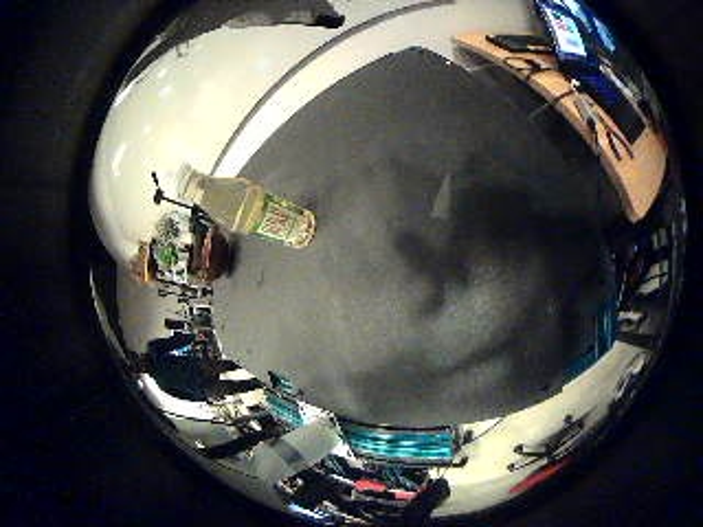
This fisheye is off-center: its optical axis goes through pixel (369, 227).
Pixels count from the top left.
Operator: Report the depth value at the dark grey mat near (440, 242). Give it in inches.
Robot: ~7.3 inches
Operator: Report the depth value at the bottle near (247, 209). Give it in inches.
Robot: ~6.6 inches
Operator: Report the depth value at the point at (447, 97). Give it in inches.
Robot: ~10.1 inches
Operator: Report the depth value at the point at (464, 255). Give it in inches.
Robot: ~6.7 inches
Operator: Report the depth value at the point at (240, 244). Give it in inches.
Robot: ~16.6 inches
